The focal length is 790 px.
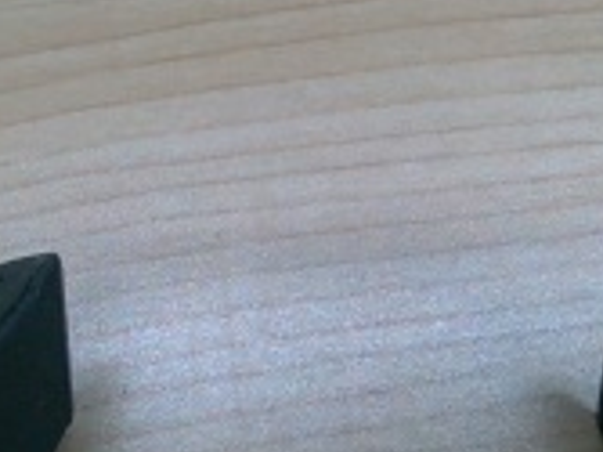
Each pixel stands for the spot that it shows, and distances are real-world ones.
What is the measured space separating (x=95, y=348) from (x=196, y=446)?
0.81 inches

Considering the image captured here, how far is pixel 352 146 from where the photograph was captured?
0.428 feet

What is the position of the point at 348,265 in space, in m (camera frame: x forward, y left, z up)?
(0.119, -0.007, -0.006)

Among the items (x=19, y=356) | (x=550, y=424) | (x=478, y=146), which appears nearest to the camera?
(x=19, y=356)

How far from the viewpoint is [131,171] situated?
0.13 m

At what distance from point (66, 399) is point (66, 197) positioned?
3.5 centimetres

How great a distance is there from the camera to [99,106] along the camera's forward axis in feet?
0.43

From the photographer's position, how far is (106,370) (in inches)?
4.28

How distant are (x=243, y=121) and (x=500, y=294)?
50 millimetres

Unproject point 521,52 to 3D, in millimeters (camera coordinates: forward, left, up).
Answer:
(143, -39, 31)

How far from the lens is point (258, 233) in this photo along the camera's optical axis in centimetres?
12.1

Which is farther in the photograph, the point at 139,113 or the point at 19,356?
the point at 139,113

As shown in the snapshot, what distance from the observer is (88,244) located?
0.12 m

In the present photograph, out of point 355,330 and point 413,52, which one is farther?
point 413,52

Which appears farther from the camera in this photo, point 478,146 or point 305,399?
point 478,146

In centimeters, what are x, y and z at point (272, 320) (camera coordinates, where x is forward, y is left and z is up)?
(11.4, 0.4, -1.4)

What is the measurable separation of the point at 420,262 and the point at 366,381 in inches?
0.83

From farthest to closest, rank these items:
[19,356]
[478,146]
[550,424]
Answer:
1. [478,146]
2. [550,424]
3. [19,356]

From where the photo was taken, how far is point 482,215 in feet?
0.41

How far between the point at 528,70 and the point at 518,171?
0.87 inches

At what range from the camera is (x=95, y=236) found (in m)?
0.12

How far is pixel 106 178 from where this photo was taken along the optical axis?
0.12 meters
